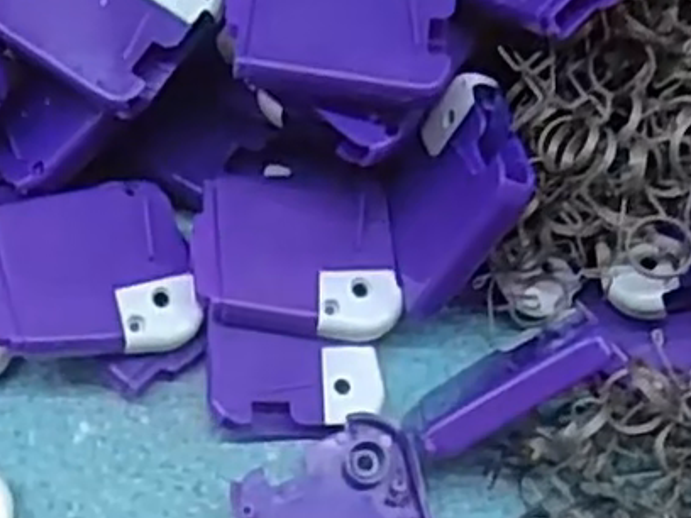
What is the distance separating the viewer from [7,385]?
0.329 m

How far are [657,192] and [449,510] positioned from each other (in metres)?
0.109

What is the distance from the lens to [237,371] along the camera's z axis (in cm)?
31.0

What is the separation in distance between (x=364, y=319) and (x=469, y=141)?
0.061 m

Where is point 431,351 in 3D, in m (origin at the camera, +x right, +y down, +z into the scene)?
(0.027, 0.029, 0.337)

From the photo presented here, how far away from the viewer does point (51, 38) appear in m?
0.305

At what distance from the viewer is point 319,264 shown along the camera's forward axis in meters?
0.319

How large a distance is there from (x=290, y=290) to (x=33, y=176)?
0.279 feet

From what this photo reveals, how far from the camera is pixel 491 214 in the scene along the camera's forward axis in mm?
290

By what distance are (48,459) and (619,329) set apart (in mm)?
175

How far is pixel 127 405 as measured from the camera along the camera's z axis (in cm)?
32.6

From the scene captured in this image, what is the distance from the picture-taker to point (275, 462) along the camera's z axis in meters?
0.318

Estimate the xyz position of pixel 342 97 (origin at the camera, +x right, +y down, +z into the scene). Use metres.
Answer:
(-0.001, -0.044, 0.287)

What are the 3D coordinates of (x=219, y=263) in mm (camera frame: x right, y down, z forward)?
(-38, 1, 315)

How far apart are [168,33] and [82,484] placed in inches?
5.32

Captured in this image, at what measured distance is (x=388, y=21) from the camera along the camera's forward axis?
0.934 ft

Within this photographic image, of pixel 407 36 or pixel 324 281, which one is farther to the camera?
pixel 324 281

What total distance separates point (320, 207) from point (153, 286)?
56mm

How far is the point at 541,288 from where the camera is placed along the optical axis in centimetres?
31.9

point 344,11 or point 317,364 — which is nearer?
point 344,11
